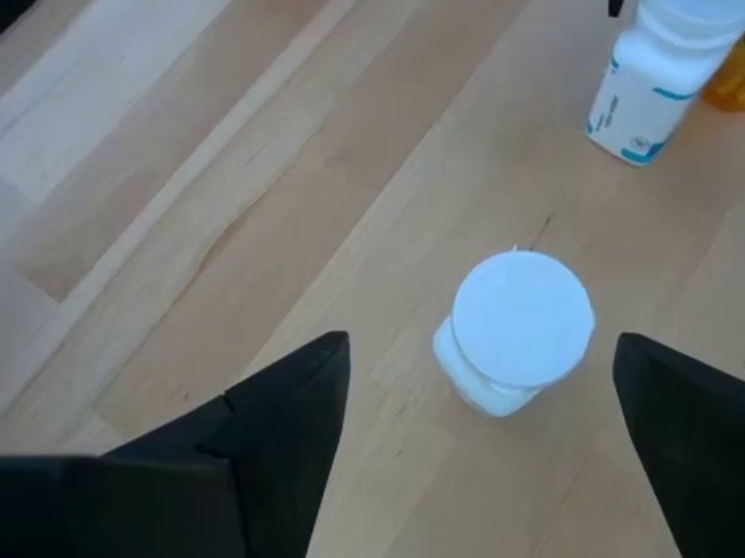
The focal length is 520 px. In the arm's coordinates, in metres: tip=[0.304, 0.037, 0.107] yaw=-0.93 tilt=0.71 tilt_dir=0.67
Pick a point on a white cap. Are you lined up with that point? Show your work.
White cap: pixel (520, 314)
Where the gripper would land if lowered vertically: (472, 394)
Error right in the picture ≈ 0.013 m
Error up in the picture ≈ 0.019 m
Picture right, in the arm's axes = (cos(yaw), sin(yaw)) = (cos(-0.93), sin(-0.93)) = (0.598, -0.802)
Picture up, in the arm's axes = (-sin(yaw), cos(yaw)) = (0.802, 0.598)
Move = error right × picture right + error up × picture up = 0.013 × (0.598, -0.802) + 0.019 × (0.802, 0.598) = (0.023, 0.001) m
Goal = tip + move = (0.304, 0.037) + (0.023, 0.001) = (0.327, 0.038) m
Distance to move = √(0.023² + 0.001²) = 0.023 m
Lined up (within 0.02 m)? 0.023 ≥ 0.02, so no
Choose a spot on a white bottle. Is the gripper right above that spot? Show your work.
White bottle: pixel (695, 12)
Where the gripper would land if lowered vertically: (472, 394)
Error right in the picture ≈ 0.077 m
Error up in the picture ≈ 0.122 m
Picture right, in the arm's axes = (cos(yaw), sin(yaw)) = (cos(-0.93), sin(-0.93)) = (0.598, -0.802)
Picture up, in the arm's axes = (-sin(yaw), cos(yaw)) = (0.802, 0.598)
Move = error right × picture right + error up × picture up = 0.077 × (0.598, -0.802) + 0.122 × (0.802, 0.598) = (0.144, 0.011) m
Goal = tip + move = (0.304, 0.037) + (0.144, 0.011) = (0.448, 0.048) m
Distance to move = √(0.144² + 0.011²) = 0.144 m
Lined up (within 0.02 m)? 0.144 ≥ 0.02, so no
